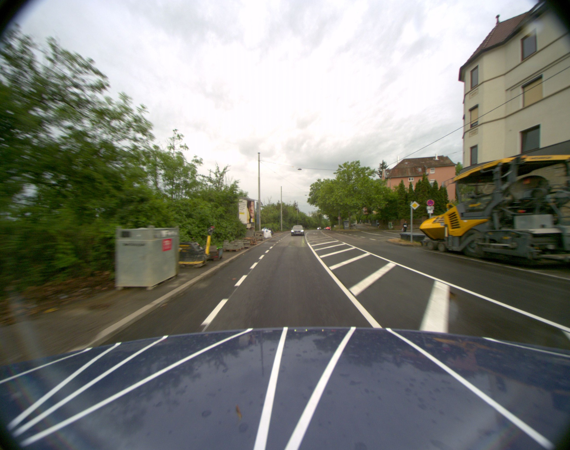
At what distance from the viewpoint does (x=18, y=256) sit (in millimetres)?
3650

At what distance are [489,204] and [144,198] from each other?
12536 mm

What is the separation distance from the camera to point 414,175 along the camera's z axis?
4782 centimetres

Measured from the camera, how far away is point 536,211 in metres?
7.62

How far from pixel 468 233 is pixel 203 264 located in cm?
1102

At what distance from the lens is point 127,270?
444 centimetres

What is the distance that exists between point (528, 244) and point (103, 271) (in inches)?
491

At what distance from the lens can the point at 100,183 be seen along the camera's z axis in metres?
5.77

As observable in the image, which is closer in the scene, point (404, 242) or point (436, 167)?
point (404, 242)

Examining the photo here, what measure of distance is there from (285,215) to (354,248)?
43008mm

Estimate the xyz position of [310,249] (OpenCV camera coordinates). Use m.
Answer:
(1.54, 1.41, 12.68)

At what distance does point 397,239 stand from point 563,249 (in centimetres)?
1065

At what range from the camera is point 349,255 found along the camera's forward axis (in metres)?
10.2

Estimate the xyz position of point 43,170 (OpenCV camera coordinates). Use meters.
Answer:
(-5.66, -1.33, 4.68)

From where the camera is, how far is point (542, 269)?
6.81 m

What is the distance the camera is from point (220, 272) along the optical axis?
7.30m

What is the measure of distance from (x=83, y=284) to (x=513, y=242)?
12.7 metres

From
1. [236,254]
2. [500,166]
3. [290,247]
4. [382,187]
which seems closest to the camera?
[500,166]

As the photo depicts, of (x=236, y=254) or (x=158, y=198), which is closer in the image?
(x=158, y=198)

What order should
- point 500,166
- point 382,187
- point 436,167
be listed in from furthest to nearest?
point 436,167 > point 382,187 > point 500,166

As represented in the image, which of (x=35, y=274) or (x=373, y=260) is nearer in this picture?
(x=35, y=274)

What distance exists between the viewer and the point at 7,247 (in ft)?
11.1

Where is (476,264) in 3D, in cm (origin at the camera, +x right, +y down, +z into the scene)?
(730, 143, 767)
